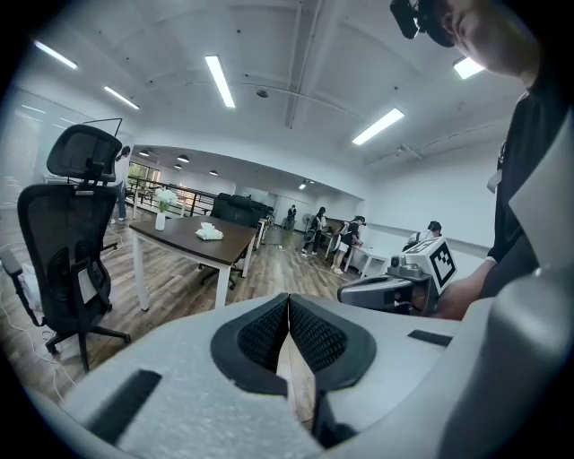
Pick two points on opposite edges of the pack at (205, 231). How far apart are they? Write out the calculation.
Real span ~ 19.0 cm
Edge pixels: (195, 231), (221, 231)
Span in pixels = 221 - 195 = 26 px
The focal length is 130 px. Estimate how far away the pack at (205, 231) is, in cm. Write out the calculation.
Depth = focal length * real span / span in pixels = 130 * 19.0 / 26 = 95.0 cm
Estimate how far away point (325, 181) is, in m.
3.58
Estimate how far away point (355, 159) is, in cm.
359.6
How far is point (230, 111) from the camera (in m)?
3.03
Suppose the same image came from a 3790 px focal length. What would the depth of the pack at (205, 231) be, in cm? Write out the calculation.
Depth = focal length * real span / span in pixels = 3790 * 19.0 / 26 = 2769.6 cm
